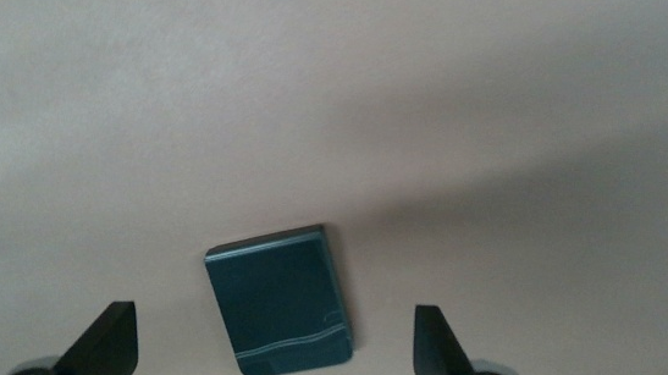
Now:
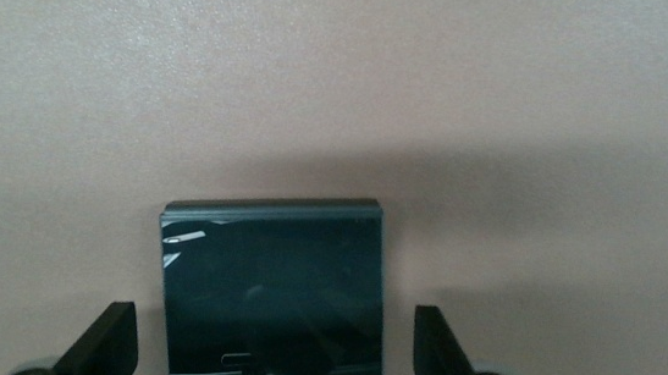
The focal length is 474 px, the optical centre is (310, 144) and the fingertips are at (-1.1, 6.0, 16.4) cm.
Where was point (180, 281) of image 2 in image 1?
[225, 298]
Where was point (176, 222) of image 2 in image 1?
[214, 263]
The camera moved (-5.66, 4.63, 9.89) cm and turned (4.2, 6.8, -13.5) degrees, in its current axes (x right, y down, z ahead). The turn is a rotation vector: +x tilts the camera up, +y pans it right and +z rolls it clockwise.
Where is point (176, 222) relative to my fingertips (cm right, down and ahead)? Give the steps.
Same point in image 1: (214, 263)
Lens distortion: small
Without the rotation = (214, 263) rotated by (-4.2, -6.8, 13.5) degrees = (120, 271)
Disparity in x = 120 - 176 = -56 px
Pixels from centre = 120 - 310 = -190 px
Depth = (focal length * move right - pixels from centre * move ahead) / disparity = (474 * (-5.66) - (-190) * 9.89) / (-56) = (-2682.84 - (-1879.1)) / (-56) = -803.74 / (-56) = 14.4 cm
Right of the camera = (x - centre x) * depth / focal length = (176 - 310) * 14.4 / 474 = -4.1 cm
Down from the camera = (y - centre y) * depth / focal length = (222 - 144) * 14.4 / 474 = 2.4 cm
Offset = (right, down, depth) - fingertips = (-4.1, 2.4, 14.4) - (-1.1, 6.0, 16.4) = (-3.0, -3.6, -2.0) cm
Between the fingers? no
